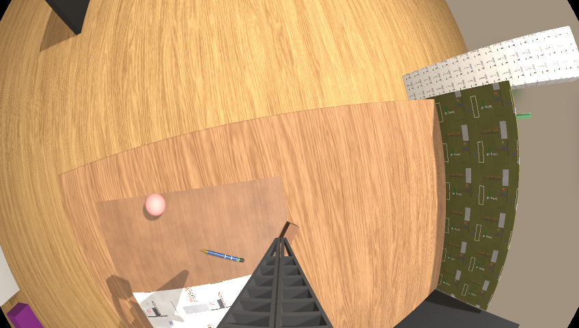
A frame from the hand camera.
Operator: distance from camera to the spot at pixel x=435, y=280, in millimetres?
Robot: 650 mm.
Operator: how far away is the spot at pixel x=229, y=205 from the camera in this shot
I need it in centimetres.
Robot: 34.9 cm.
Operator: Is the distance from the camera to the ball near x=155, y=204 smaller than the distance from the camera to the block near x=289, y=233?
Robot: Yes.
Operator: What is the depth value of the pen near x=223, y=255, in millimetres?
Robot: 337 mm.
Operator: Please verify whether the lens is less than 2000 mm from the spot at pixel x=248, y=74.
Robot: Yes.
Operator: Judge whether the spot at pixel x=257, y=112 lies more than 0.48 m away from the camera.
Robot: Yes.
